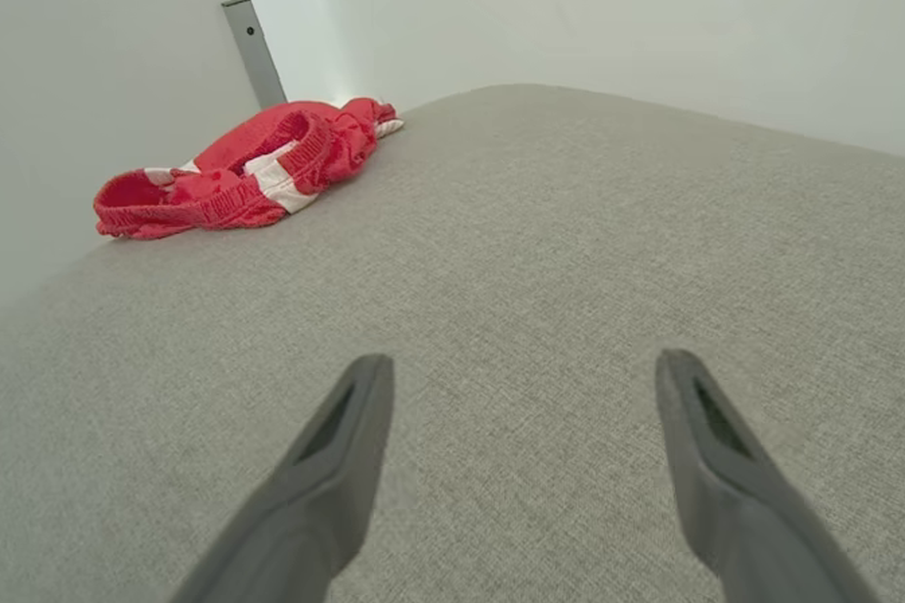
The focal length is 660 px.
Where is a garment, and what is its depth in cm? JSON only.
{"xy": [297, 148], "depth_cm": 39.5}
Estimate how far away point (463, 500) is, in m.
0.21
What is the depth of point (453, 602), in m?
0.19
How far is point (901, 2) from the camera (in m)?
0.47
